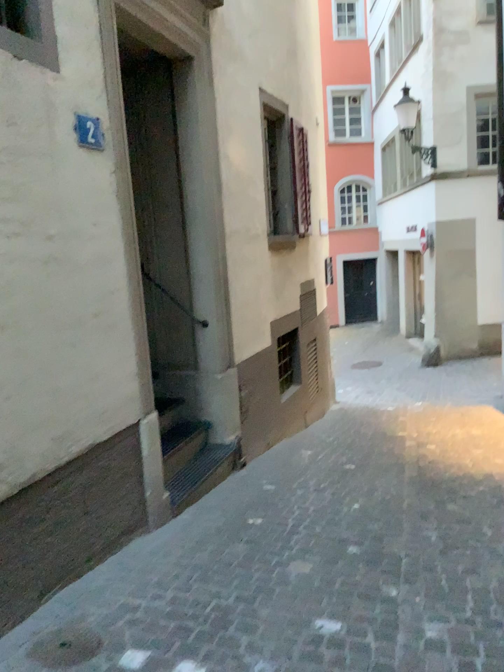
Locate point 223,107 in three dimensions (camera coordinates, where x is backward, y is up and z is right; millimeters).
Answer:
(-4516, 1795, -225)

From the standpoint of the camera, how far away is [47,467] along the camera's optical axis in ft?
8.18

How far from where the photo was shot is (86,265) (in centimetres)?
281

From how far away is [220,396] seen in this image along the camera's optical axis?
4.44m

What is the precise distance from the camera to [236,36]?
4.78 meters

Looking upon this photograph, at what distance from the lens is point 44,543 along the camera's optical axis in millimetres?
2488

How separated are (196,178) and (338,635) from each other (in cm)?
325

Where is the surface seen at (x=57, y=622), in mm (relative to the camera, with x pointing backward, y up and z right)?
(-2342, -1236, -814)

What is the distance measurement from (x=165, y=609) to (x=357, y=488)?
215 centimetres

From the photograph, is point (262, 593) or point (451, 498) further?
point (451, 498)

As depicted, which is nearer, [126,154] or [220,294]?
[126,154]

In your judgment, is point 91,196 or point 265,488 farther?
point 265,488

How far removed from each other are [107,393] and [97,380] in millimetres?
123

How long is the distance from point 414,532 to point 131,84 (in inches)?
149

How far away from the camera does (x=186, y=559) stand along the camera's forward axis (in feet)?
9.63

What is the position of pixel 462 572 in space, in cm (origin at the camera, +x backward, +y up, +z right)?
(-286, -125, 109)

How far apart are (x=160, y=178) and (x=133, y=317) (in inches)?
59.1

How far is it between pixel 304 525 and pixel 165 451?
3.92ft

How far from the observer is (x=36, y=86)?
248 cm

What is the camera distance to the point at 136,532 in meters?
3.17

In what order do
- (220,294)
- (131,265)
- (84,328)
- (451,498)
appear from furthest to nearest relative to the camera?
(220,294)
(451,498)
(131,265)
(84,328)

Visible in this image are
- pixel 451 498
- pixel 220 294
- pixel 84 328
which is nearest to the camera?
pixel 84 328

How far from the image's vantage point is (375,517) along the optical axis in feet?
12.0
